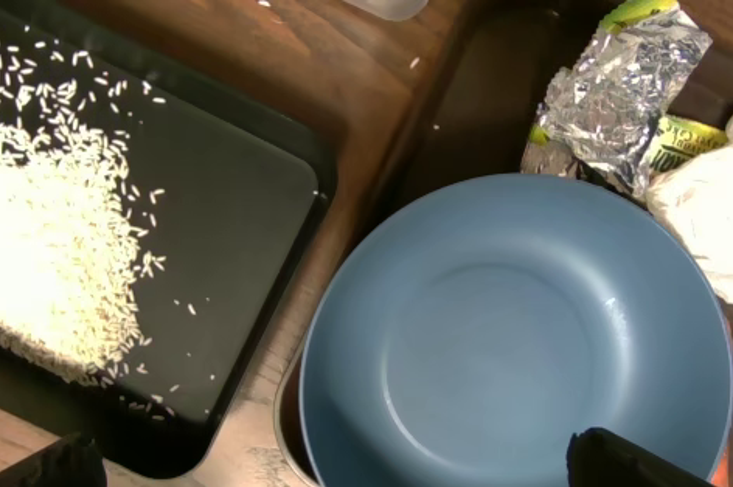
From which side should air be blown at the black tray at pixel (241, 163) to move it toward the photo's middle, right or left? Left.
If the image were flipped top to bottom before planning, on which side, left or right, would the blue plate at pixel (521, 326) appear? Right.
